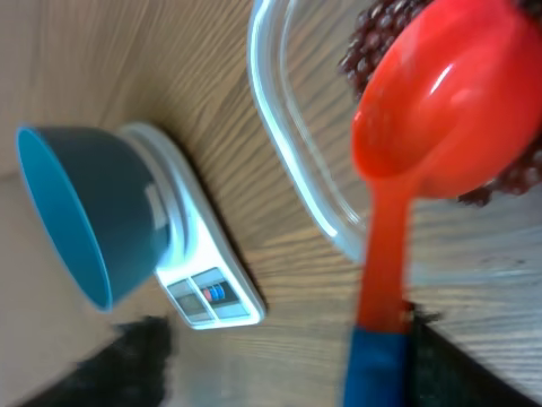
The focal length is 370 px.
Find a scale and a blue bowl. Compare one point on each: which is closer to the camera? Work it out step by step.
Scale: at (204, 280), depth: about 34.5 cm
Blue bowl: at (86, 175), depth: about 25.4 cm
Compare the depths: 25.4 < 34.5
Closer to the camera: blue bowl
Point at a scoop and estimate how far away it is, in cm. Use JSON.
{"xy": [457, 96], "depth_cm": 10.5}
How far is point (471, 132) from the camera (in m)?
0.10
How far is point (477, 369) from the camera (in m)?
0.07
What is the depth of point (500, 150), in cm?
10.5
